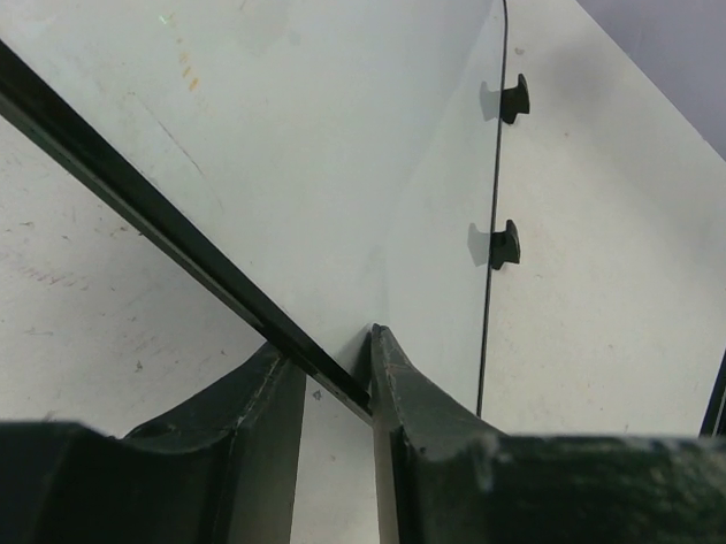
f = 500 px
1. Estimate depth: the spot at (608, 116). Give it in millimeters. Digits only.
506
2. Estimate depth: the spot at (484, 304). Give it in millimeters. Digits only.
332
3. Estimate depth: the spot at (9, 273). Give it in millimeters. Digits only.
215
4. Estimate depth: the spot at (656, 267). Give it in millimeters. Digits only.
433
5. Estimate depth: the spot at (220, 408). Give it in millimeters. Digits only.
83
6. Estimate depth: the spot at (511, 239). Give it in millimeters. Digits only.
332
